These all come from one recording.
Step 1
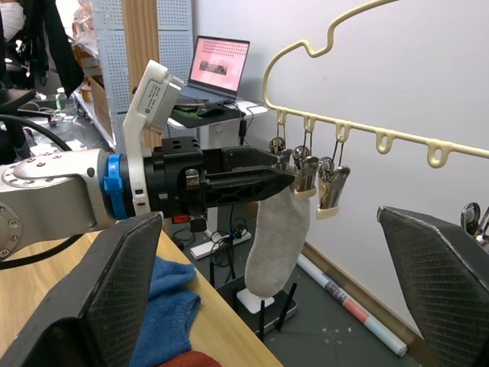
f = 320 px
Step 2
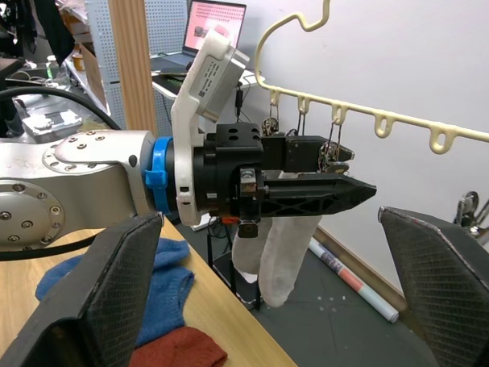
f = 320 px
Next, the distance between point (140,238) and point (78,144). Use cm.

13.5 centimetres

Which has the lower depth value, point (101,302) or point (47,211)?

point (101,302)

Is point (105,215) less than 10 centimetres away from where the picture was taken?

no

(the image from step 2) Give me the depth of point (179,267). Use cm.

39.2 centimetres

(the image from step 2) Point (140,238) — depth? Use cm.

8.6 centimetres

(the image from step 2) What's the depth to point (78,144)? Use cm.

19.2 centimetres

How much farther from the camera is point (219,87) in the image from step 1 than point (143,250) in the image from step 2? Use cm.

126.5 centimetres

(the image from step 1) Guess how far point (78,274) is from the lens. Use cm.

6.5 centimetres

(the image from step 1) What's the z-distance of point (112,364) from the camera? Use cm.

6.5 centimetres

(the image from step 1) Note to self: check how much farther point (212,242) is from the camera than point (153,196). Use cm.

113.8 centimetres

